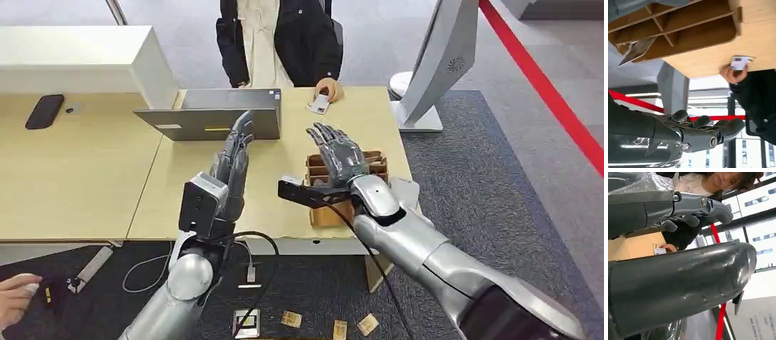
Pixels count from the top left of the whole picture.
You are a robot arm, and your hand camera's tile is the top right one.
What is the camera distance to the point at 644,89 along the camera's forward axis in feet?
11.861

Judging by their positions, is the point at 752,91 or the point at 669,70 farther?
the point at 669,70

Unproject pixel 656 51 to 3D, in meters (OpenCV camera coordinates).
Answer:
(-0.057, -0.053, 0.252)

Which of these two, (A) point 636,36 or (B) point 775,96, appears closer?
(A) point 636,36

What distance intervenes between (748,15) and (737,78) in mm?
284

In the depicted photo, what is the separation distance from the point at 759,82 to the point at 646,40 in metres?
0.742

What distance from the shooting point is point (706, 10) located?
191mm

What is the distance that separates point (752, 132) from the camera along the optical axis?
120.1cm

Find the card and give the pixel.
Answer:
(739, 63)

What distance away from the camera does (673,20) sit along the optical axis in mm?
213

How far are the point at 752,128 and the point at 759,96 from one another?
0.520m

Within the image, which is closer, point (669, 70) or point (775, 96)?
point (775, 96)

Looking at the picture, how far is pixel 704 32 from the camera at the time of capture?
22.0 centimetres

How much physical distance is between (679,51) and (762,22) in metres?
0.249

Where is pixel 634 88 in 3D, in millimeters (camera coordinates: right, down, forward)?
(-1374, 107, 3755)

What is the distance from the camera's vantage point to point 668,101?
1375 mm

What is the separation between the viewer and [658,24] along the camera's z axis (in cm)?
21.0

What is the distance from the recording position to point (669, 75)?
4.822 feet
